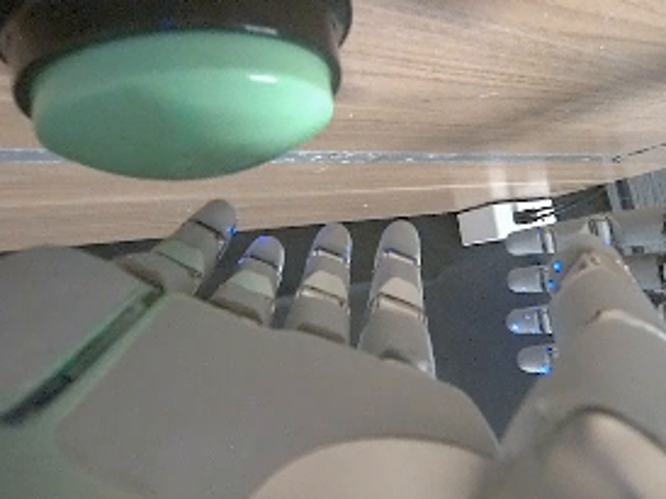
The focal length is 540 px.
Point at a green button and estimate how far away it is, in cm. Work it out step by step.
Location: (183, 105)
Opposite edges: (32, 105), (331, 105)
Apparent span = 331 - 32 = 299 px
Actual span ≈ 6.3 cm
Distance from the camera = focal length * actual span / apparent span = 540 * 6.3 / 299 = 11.4 cm
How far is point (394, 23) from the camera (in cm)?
17.3
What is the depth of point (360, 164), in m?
0.36
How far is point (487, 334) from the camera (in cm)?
74.1
